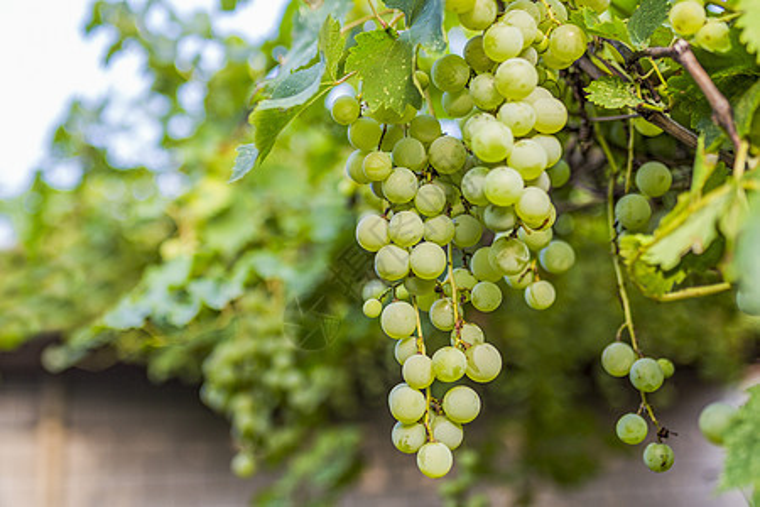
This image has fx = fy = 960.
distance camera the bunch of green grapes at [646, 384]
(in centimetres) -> 42.2 centimeters
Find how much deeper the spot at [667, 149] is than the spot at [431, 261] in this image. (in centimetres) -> 9.8 centimeters
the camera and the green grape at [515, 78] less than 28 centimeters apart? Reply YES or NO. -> NO
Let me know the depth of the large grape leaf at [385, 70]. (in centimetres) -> 41.6 centimeters
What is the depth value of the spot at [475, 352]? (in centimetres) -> 39.8 centimeters
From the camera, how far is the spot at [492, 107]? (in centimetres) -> 39.8 centimeters
